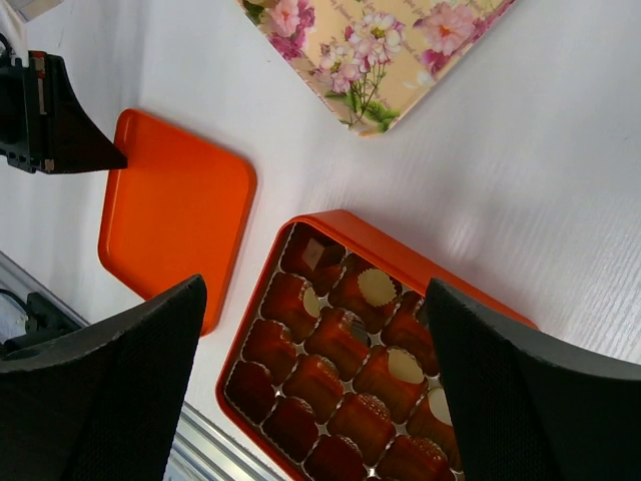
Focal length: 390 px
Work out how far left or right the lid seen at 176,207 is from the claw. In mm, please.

143 millimetres to the left.

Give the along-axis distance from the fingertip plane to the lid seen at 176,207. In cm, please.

Approx. 19.2 centimetres.

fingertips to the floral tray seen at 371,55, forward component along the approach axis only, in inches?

Approx. 7.6 inches.

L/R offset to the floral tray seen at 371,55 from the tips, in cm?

3.6 centimetres to the right.

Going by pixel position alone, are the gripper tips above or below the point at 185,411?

Above.

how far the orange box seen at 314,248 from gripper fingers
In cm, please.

Approx. 12.9 centimetres.

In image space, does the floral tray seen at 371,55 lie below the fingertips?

No.

